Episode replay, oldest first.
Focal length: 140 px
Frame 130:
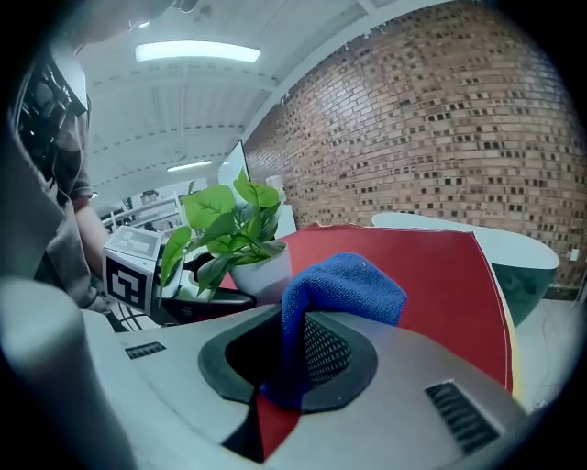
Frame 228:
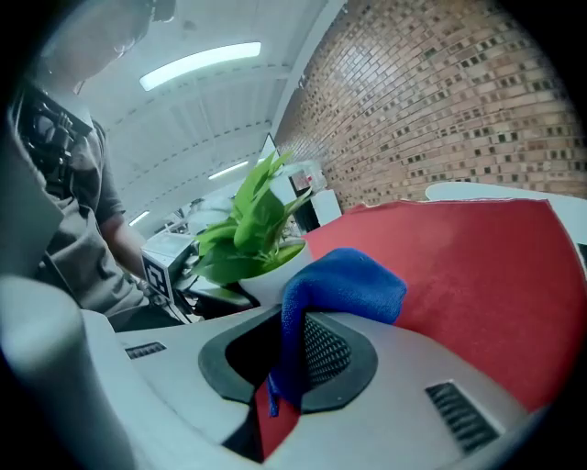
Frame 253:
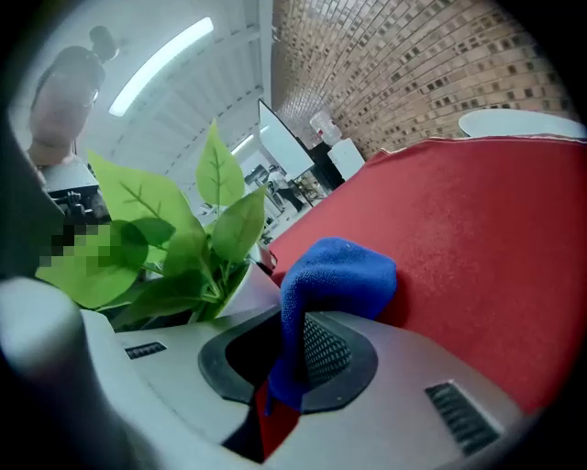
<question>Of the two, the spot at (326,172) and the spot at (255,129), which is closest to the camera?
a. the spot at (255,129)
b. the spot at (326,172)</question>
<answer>b</answer>
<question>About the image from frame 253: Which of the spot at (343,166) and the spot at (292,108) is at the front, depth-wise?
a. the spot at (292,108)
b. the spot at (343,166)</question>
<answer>b</answer>
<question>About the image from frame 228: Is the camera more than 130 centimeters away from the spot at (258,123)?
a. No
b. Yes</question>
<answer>b</answer>
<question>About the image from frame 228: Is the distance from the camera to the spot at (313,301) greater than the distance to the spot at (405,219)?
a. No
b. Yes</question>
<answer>a</answer>
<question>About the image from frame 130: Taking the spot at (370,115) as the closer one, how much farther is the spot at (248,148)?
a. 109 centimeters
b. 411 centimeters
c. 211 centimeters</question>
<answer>c</answer>
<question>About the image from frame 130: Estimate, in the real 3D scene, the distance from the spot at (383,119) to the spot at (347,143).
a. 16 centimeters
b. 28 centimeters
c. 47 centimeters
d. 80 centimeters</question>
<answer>c</answer>
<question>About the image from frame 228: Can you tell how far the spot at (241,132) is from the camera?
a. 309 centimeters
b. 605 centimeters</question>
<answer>a</answer>
